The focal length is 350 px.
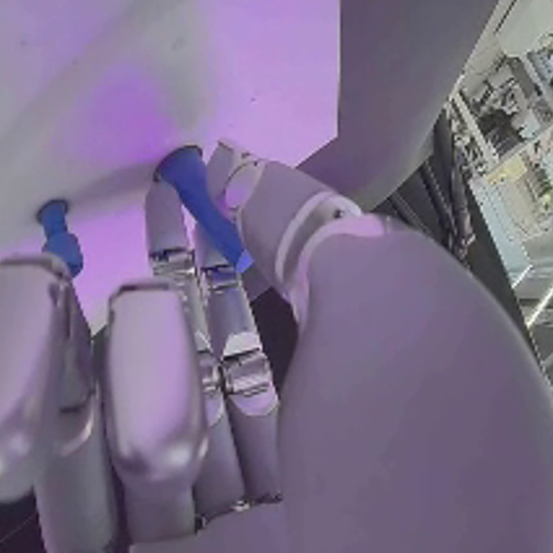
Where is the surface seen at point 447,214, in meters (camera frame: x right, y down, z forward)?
(0.326, -0.098, 0.614)

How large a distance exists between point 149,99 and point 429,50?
0.188 m

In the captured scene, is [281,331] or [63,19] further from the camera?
[281,331]

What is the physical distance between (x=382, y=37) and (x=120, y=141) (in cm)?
13.2

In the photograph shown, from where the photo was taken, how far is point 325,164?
0.884ft

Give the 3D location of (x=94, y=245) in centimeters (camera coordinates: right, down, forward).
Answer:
(-8.2, -1.1, 14.6)

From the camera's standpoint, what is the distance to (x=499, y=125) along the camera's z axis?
3188 millimetres

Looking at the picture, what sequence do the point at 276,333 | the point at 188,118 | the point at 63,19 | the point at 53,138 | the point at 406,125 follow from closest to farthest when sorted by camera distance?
the point at 63,19 < the point at 53,138 < the point at 188,118 < the point at 406,125 < the point at 276,333

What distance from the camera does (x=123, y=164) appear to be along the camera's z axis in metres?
0.119

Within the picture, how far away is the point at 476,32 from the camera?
0.213 m

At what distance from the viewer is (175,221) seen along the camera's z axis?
0.131 metres

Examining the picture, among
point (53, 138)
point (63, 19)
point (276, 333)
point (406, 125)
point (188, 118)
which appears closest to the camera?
point (63, 19)

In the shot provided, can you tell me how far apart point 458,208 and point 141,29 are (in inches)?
24.29

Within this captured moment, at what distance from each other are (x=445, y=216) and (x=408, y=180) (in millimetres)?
92

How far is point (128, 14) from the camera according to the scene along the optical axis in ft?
0.248

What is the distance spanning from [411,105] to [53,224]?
0.903 feet

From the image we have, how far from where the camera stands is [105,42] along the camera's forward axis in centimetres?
7.7

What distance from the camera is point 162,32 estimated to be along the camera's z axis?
0.285 feet

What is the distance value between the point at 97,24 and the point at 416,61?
20.1cm

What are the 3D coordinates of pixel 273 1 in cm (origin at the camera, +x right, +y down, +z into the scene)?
(-0.2, -7.2, 10.2)

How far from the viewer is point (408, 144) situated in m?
0.389

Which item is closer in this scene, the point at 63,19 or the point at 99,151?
the point at 63,19

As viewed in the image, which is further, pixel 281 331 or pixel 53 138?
pixel 281 331
